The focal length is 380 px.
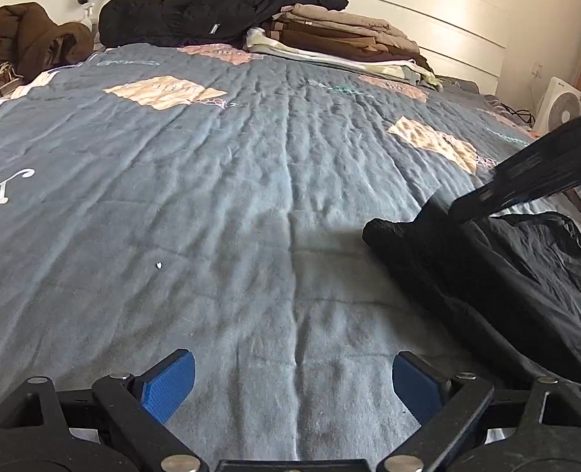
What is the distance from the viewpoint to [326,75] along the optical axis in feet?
3.46

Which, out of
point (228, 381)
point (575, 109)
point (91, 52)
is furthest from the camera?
point (575, 109)

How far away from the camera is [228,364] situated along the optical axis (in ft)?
0.71

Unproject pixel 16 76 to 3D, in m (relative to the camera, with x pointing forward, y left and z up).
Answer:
(0.728, 0.702, 0.427)

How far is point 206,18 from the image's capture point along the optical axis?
3.476 feet

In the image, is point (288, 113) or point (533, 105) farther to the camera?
point (533, 105)

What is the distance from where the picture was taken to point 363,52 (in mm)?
1193

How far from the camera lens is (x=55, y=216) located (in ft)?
0.95

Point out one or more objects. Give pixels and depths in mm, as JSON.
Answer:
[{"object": "black garment", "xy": [538, 274], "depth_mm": 339}, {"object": "black jacket", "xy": [222, 4], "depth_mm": 1049}, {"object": "white fan", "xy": [560, 106], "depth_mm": 1413}, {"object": "grey-blue quilt", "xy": [181, 193], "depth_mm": 357}]

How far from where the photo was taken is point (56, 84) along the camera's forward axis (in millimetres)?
625

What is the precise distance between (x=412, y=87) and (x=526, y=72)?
0.95 m

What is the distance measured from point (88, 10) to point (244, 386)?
6.197 feet

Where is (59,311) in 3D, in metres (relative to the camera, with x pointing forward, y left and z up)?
(0.214, 0.153, -0.047)

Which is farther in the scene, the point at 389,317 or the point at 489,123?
the point at 489,123

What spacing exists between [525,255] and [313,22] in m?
1.07

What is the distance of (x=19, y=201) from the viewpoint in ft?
0.97

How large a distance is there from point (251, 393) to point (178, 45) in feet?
3.84

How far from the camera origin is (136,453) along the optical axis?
6.1 centimetres
